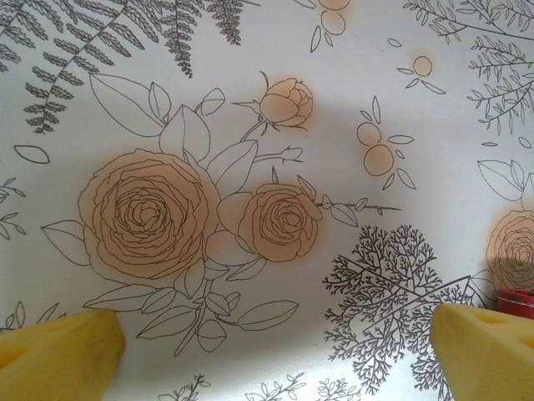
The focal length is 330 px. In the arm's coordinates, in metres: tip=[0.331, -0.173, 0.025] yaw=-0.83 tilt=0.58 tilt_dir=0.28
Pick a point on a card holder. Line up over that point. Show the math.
Card holder: at (516, 294)
Spot straight below the gripper: (265, 309)
Gap right in the picture ≈ 0.096 m
Gap up in the picture ≈ -0.001 m
Picture right, in the arm's axes = (cos(yaw), sin(yaw)) = (cos(-0.83), sin(-0.83)) = (0.675, -0.738)
Picture up, in the arm's axes = (-sin(yaw), cos(yaw)) = (0.738, 0.675)
Move = gap right · picture right + gap up · picture up = 0.096 · (0.675, -0.738) + (-0.001) · (0.738, 0.675) = (0.064, -0.072) m
Goal = tip + move = (0.331, -0.173) + (0.064, -0.072) = (0.395, -0.245) m
Length of the move = √(0.064² + (-0.072)²) = 0.096 m
Lined up before moving (within 0.02 m)? 0.096 ≥ 0.02, so no
